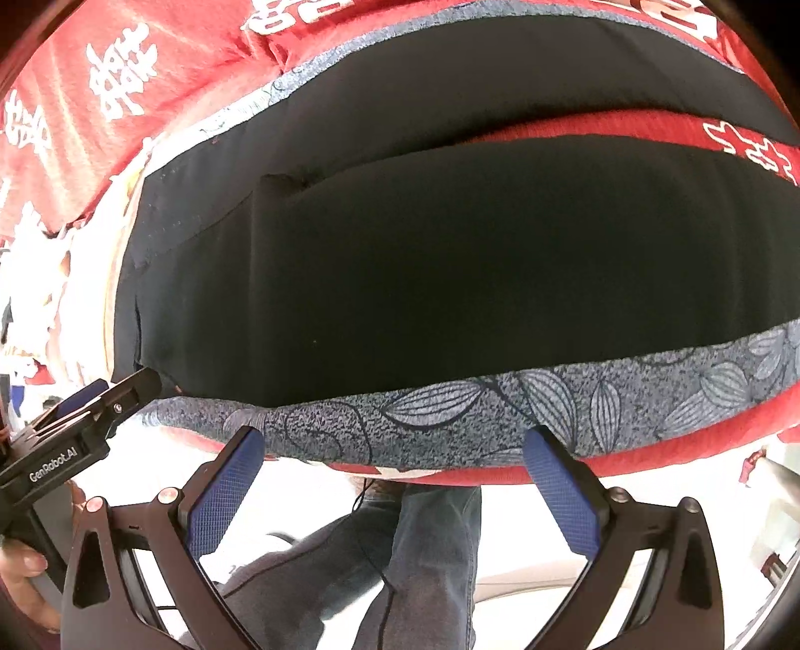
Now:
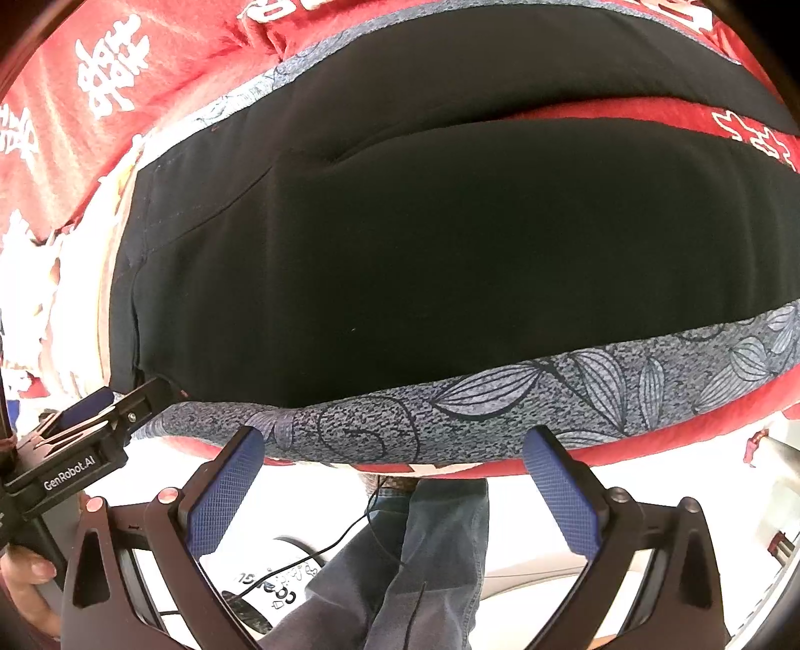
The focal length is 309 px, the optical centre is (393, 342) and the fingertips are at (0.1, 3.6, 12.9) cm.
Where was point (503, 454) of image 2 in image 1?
[450, 464]
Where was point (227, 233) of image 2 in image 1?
[221, 244]
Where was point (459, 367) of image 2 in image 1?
[411, 380]
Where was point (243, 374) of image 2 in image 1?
[230, 375]
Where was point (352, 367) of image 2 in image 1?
[317, 375]
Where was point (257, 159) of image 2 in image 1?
[253, 175]
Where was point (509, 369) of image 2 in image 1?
[454, 384]
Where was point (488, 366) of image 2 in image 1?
[436, 381]
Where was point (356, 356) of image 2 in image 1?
[321, 366]
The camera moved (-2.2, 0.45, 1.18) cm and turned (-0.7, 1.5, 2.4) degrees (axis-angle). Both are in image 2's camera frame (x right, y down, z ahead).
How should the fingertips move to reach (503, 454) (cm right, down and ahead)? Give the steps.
Same point in image 1: (450, 464)
Lens distortion: too large to triangulate
Estimated depth ≈ 11.9 cm
Right of the camera ≈ 4.7 cm
Down from the camera ≈ 4.8 cm
From the fingertips = (right, down, depth) − fingertips = (4.7, 4.8, 11.9) − (0.1, 3.6, 12.9) = (4.6, 1.2, -1.0) cm
Between the fingers? maybe
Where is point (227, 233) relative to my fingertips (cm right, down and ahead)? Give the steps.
Same point in image 1: (221, 244)
Lens distortion: too large to triangulate
Estimated depth ≈ 16.4 cm
Right of the camera ≈ -10.4 cm
Down from the camera ≈ -6.8 cm
From the fingertips = (right, down, depth) − fingertips = (-10.4, -6.8, 16.4) − (0.1, 3.6, 12.9) = (-10.5, -10.4, 3.5) cm
Between the fingers? no
